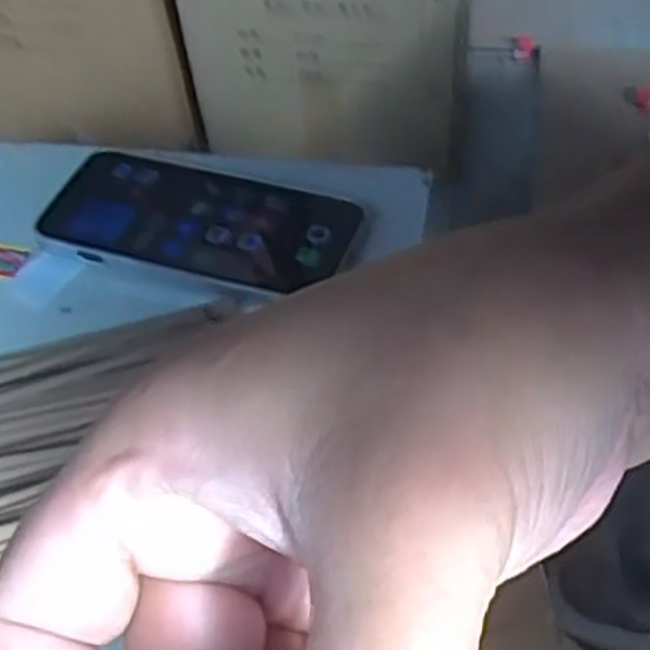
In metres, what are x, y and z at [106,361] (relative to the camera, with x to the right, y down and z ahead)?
(-0.096, 0.017, 0.425)

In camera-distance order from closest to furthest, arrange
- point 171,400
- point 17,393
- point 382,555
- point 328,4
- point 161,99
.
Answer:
point 382,555 → point 171,400 → point 17,393 → point 328,4 → point 161,99

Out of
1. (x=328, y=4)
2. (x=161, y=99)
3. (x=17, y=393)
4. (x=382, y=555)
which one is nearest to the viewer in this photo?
(x=382, y=555)

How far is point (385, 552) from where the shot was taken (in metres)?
0.13

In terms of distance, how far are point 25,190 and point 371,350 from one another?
425 millimetres

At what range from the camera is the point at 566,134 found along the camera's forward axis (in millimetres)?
1258

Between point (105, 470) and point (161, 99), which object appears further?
point (161, 99)

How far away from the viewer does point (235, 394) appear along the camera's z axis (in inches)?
6.24

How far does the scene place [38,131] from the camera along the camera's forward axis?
4.040ft

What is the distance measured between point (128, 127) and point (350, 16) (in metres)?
0.33

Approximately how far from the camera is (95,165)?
51.8 centimetres

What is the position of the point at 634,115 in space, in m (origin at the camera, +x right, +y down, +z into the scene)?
(0.402, -0.270, 1.195)

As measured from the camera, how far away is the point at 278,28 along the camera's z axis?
1055 mm

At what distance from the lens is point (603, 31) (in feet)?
4.34

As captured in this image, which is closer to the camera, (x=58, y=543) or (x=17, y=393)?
(x=58, y=543)

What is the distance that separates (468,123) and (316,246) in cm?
86.1

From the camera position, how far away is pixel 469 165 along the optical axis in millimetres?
1258

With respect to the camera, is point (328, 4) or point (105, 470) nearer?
point (105, 470)

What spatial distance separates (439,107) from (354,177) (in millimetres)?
634

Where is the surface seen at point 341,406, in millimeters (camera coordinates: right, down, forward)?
(3, 13, 147)

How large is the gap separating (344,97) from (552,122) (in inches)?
13.03

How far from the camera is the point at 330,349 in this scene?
0.510 ft

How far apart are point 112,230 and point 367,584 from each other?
1.269ft
